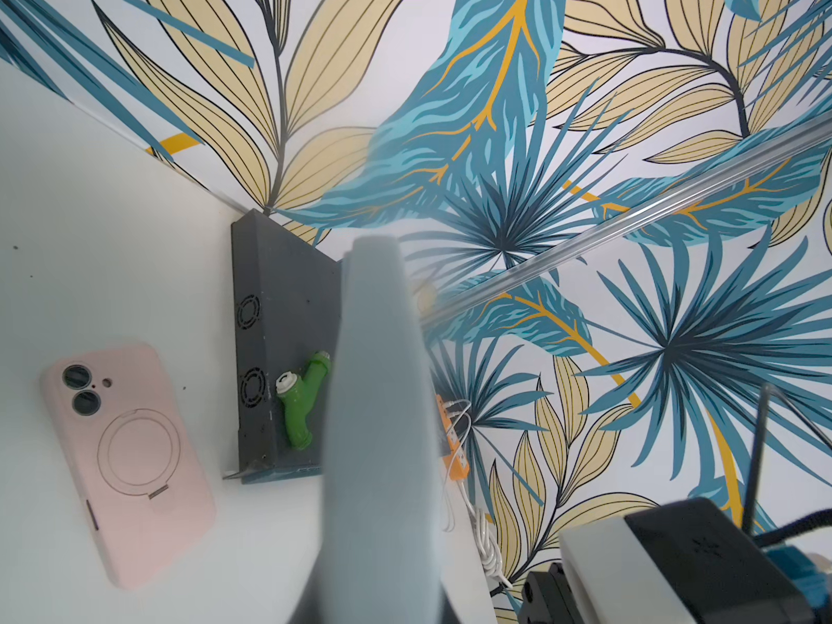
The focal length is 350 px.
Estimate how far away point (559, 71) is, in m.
0.45
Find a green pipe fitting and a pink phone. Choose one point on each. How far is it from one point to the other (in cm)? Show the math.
Green pipe fitting: at (297, 391), depth ≈ 33.4 cm
Pink phone: at (141, 484), depth ≈ 24.6 cm
Difference across the image ≈ 10.1 cm
Depth difference = 33.4 − 24.6 = 8.8 cm
Distance = √(difference across the image² + depth difference²) = √(10.1² + 8.8²) = 13.4 cm
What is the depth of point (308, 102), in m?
0.40
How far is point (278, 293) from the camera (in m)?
0.40
